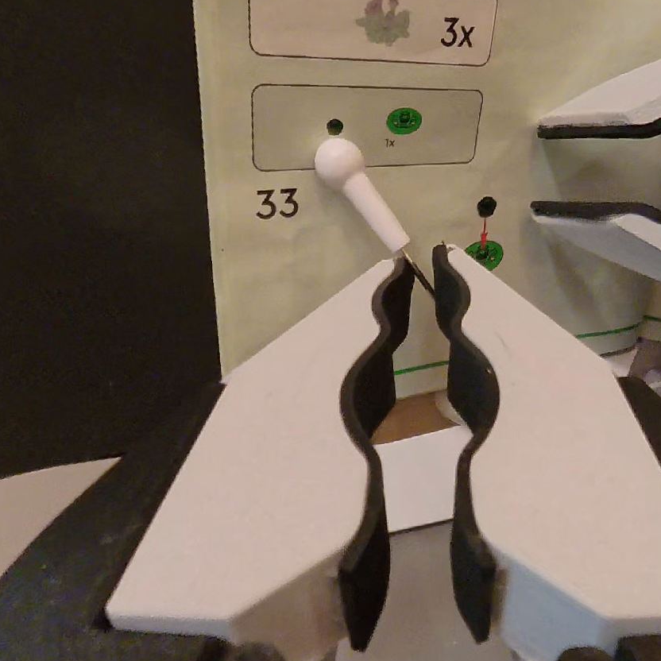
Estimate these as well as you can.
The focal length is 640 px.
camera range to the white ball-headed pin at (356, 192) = 13.5 cm
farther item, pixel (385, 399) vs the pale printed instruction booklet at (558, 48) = the pale printed instruction booklet at (558, 48)
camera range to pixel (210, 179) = 13.2 cm
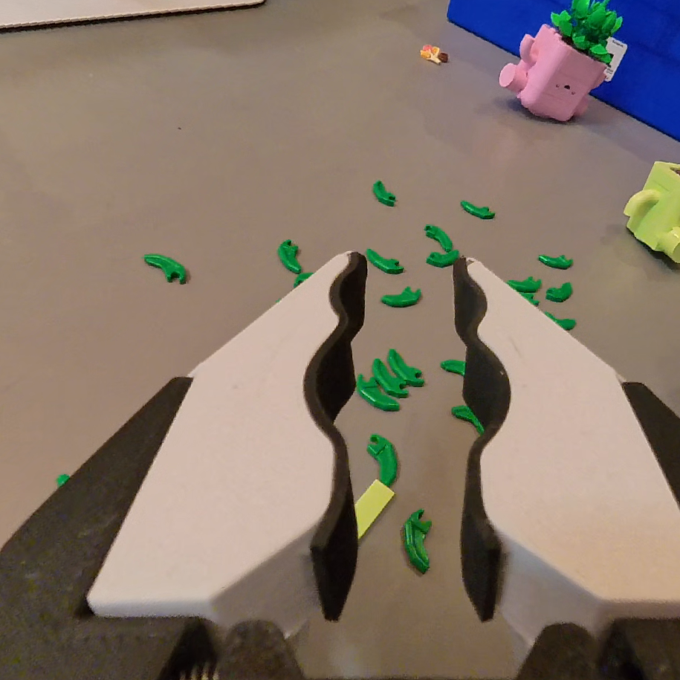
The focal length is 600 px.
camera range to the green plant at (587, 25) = 36.4 cm
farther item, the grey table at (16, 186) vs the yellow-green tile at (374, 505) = the grey table
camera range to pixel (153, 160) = 29.3 cm
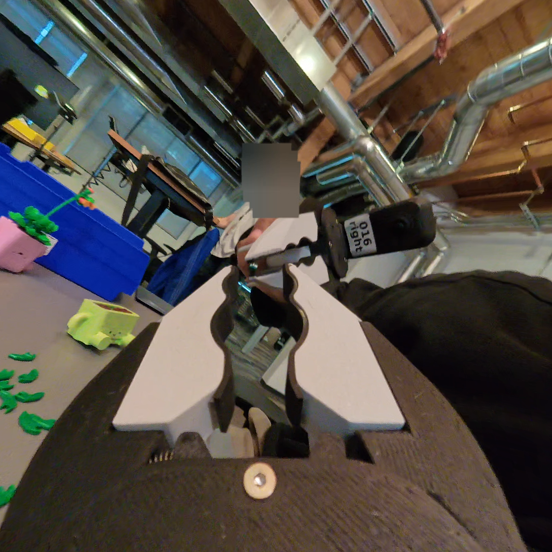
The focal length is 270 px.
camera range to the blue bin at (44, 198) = 37.1 cm
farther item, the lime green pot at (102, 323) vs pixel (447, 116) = pixel (447, 116)
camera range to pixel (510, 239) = 285.3 cm
